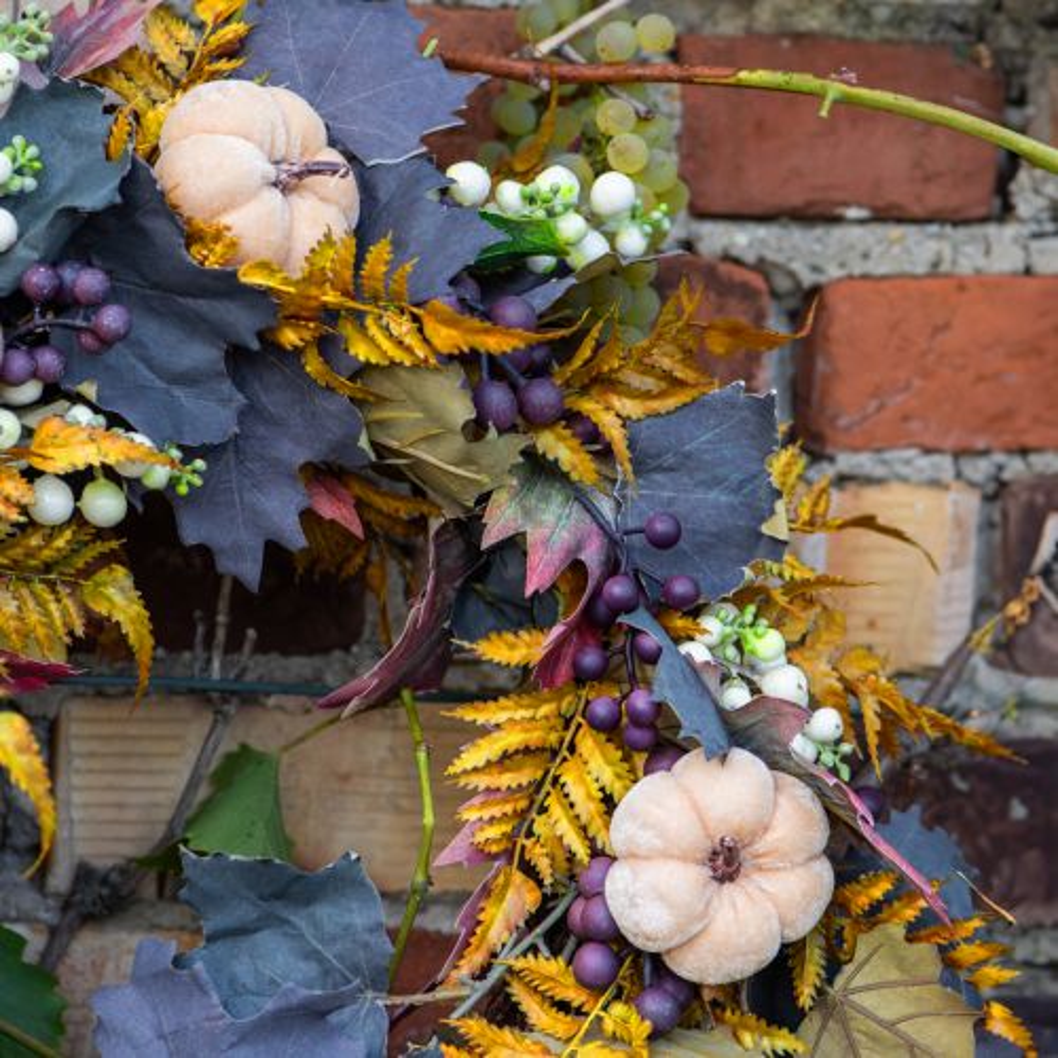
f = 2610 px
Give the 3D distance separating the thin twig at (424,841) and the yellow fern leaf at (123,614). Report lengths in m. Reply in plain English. About 0.144 m apart.
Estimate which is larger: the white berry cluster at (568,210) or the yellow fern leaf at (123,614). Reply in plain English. The white berry cluster, in real size.
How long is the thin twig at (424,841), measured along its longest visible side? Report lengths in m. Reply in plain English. 0.105 m or so.
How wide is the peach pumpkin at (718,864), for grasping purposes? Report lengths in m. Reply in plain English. Approximately 0.076 m.
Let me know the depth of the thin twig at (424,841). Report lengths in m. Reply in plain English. 0.934 m or so.
